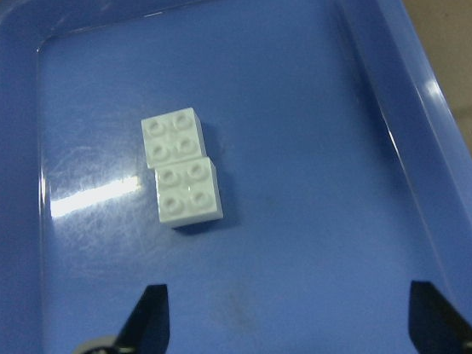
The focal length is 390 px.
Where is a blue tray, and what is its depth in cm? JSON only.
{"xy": [354, 198], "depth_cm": 22.8}
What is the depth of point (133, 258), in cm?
22.7
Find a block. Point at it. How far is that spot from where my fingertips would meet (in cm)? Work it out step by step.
Where the fingertips would meet: at (287, 294), depth ≈ 16.0 cm
Block: at (188, 195), depth ≈ 21.7 cm
Ahead = object depth - fingertip depth = 21.7 - 16.0 = 5.7 cm
Right of the fingertips ≈ -5.0 cm
Down from the fingertips ≈ -3.3 cm
Distance = √(ahead² + right² + down²) = √(5.7² + (-5.0)² + (-3.3)²) = 8.3 cm
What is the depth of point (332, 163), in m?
0.24
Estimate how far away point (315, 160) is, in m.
0.24
